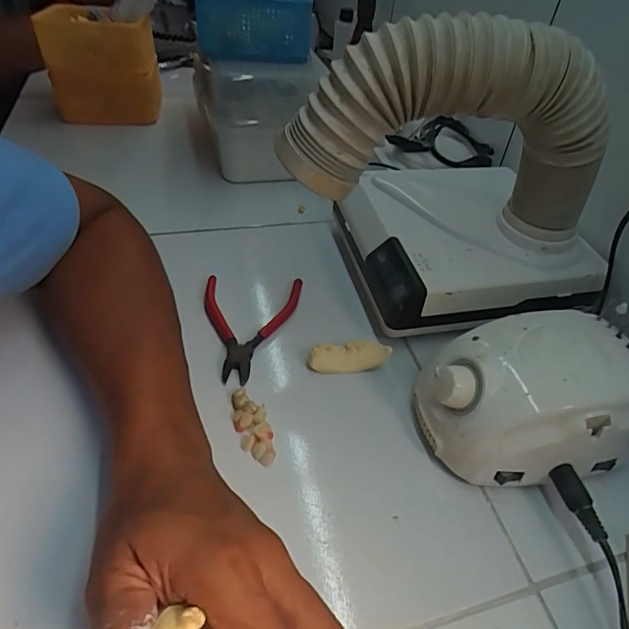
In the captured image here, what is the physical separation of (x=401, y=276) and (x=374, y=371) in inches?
3.20

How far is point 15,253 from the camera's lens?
31.9 cm

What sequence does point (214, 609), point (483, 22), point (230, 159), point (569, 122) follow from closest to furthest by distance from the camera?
point (214, 609)
point (483, 22)
point (569, 122)
point (230, 159)

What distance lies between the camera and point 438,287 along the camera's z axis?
1.187 ft

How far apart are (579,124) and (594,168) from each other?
50 millimetres

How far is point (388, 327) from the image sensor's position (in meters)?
0.38

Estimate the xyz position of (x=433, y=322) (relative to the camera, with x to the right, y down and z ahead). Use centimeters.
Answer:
(10.1, 0.6, 38.4)

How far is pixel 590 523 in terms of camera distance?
274 mm

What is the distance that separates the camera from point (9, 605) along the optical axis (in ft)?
0.84

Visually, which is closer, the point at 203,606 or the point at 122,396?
the point at 203,606

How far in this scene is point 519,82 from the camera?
273mm

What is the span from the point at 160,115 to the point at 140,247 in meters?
0.39

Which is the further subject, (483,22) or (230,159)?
(230,159)

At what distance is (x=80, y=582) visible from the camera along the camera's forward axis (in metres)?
0.26

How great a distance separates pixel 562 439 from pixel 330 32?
2.608 ft

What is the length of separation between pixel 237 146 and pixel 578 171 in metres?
0.35

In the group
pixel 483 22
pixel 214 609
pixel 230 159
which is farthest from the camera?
pixel 230 159

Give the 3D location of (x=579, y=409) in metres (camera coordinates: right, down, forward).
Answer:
(0.165, 0.059, 0.278)

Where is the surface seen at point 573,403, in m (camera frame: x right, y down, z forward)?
(0.161, 0.055, 0.278)

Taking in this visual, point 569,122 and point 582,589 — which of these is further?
point 569,122

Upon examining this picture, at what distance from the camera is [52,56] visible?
22.48 inches

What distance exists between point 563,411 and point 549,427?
13mm

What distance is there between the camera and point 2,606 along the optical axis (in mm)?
258
